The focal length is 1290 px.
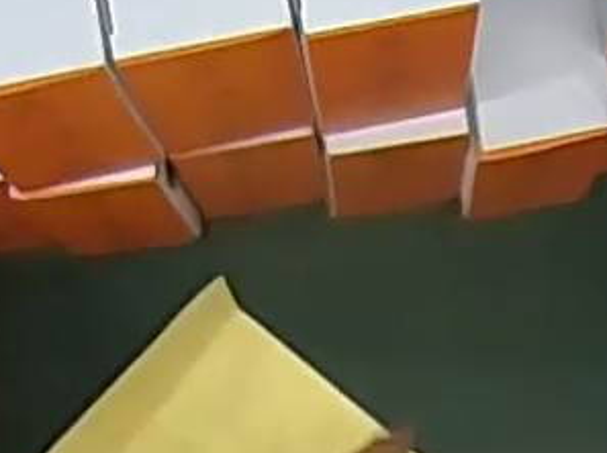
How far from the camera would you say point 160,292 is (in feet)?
2.172

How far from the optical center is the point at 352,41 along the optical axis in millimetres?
451

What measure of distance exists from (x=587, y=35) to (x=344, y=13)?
15.2cm

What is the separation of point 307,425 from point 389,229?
109 mm

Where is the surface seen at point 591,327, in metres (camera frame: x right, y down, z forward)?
(0.145, 0.051, 0.643)

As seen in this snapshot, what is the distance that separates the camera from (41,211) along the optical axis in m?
0.607

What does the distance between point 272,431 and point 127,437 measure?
2.75 inches

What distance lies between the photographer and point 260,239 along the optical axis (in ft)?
2.184

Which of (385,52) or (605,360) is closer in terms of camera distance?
(385,52)

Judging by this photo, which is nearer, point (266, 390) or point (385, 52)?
point (385, 52)

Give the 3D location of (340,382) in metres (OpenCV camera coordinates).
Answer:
(0.018, 0.078, 0.643)

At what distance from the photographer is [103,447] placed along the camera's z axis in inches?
24.10

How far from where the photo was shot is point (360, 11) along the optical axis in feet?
1.466

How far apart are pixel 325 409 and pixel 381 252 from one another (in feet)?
0.282

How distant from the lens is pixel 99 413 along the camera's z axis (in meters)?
0.612

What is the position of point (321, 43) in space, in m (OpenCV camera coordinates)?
(0.007, -0.064, 0.451)

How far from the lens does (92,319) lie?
663mm

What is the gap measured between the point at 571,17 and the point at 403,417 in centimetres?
21.4

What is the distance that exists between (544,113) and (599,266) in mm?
129

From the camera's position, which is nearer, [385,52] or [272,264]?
[385,52]

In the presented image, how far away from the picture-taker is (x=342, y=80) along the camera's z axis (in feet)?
1.565
